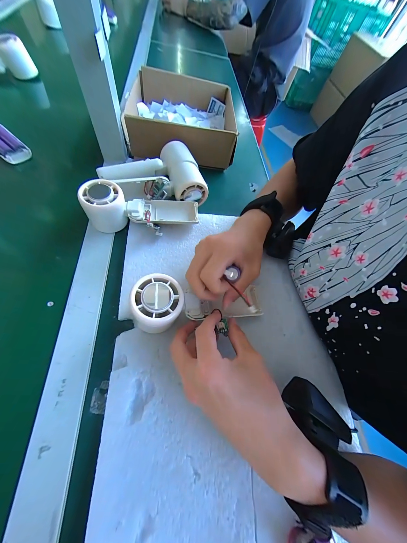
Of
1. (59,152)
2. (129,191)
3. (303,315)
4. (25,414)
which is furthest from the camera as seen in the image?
(59,152)

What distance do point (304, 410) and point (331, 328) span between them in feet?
0.339

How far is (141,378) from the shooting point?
0.671 ft

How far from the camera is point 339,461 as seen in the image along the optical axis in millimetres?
155

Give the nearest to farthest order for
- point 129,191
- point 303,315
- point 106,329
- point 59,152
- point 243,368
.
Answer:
point 243,368 → point 106,329 → point 303,315 → point 129,191 → point 59,152

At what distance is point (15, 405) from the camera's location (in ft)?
1.410

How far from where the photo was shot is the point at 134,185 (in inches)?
11.56

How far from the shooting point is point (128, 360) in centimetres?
21.2

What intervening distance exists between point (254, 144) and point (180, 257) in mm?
420

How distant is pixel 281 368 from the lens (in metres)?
0.230

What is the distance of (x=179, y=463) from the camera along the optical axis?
0.179m

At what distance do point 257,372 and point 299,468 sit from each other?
0.067m

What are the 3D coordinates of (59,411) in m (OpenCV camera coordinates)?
(-0.146, 0.142, 0.189)

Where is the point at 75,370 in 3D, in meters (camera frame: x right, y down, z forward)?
(-0.142, 0.109, 0.207)

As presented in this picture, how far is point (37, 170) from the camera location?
59.3cm

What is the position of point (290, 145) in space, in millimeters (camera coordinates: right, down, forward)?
(1027, -1491, 2210)

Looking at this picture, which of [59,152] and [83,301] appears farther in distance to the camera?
[59,152]

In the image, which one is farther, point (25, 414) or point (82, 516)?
point (25, 414)

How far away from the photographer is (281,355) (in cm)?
23.9

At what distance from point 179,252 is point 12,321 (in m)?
0.578

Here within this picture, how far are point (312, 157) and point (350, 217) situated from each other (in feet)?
0.438

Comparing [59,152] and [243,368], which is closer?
[243,368]

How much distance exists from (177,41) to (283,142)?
63.27 inches
